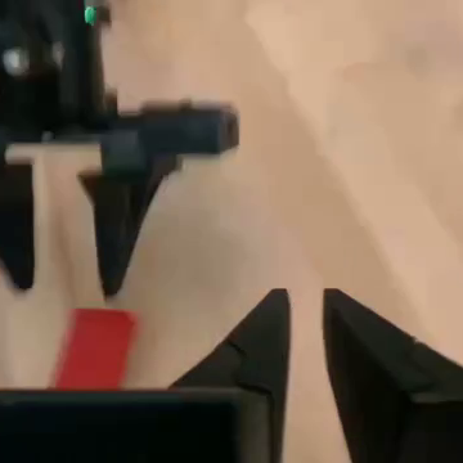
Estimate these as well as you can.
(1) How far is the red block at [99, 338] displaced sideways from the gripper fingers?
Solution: 10.2 cm left.
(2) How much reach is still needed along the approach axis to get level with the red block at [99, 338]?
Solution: 9.9 cm.
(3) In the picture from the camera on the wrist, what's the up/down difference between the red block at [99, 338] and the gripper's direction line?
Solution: 8.1 cm down.
